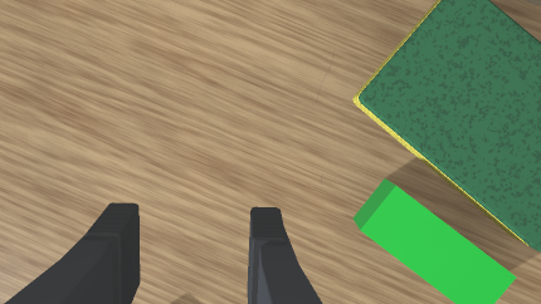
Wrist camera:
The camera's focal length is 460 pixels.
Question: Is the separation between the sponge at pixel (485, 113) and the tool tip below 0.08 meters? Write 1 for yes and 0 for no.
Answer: 0

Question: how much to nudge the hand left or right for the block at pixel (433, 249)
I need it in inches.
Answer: right: 3.6 inches

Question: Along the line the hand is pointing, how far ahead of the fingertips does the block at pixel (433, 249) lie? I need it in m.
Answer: 0.073 meters

